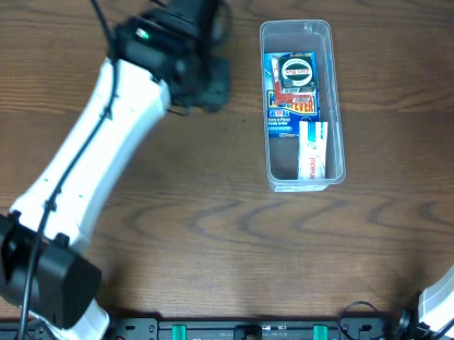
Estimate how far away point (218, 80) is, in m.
0.671
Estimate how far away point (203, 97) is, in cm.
67.4
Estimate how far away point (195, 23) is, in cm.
56.3
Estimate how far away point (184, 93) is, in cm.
62.5
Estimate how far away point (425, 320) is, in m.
0.669
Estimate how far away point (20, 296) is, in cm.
46.8
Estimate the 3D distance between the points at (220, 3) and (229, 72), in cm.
10.8
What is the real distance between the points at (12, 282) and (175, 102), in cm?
31.9
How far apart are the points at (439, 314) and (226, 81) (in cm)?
41.4
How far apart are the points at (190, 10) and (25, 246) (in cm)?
30.2
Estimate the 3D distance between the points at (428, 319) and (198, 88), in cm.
43.3
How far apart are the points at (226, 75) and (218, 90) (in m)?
0.023
